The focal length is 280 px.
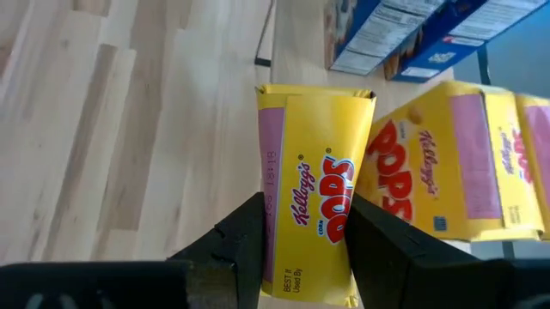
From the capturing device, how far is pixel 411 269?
0.057 meters

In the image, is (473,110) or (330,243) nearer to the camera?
(330,243)

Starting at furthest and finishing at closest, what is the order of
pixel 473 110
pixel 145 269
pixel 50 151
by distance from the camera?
pixel 50 151, pixel 473 110, pixel 145 269

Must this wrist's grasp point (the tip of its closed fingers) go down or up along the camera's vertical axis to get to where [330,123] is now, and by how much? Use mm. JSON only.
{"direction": "up", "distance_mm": 28}

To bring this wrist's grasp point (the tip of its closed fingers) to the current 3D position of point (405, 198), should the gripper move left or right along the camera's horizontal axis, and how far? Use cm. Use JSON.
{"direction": "right", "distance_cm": 5.3}

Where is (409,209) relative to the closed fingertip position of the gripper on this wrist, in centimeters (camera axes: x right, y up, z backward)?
(5.3, -0.9, -2.7)

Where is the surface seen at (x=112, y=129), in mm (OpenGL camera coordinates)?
(-206, 31, -338)

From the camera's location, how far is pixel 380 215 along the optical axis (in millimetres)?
82

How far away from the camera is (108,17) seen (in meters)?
0.369

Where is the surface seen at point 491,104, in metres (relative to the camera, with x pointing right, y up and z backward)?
(0.095, 0.023, -0.124)

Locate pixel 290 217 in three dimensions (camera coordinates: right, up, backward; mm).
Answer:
(3, -19, -84)

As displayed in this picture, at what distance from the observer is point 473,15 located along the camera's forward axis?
183 millimetres

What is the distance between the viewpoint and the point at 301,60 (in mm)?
254

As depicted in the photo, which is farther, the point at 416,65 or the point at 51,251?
the point at 51,251

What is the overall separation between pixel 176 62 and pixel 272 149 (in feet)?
1.138

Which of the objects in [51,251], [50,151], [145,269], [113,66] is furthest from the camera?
[113,66]

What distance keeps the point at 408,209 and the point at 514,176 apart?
0.148 feet

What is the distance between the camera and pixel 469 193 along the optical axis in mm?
113

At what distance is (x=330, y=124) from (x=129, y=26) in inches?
15.70

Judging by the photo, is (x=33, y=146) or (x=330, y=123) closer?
(x=330, y=123)

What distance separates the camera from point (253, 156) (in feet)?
1.231

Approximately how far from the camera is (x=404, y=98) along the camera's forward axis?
0.272 metres

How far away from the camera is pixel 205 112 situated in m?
0.373

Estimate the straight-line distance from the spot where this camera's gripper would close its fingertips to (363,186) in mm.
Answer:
75

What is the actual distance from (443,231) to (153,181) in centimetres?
31.2

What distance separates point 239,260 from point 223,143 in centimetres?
31.6

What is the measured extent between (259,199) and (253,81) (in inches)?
12.94
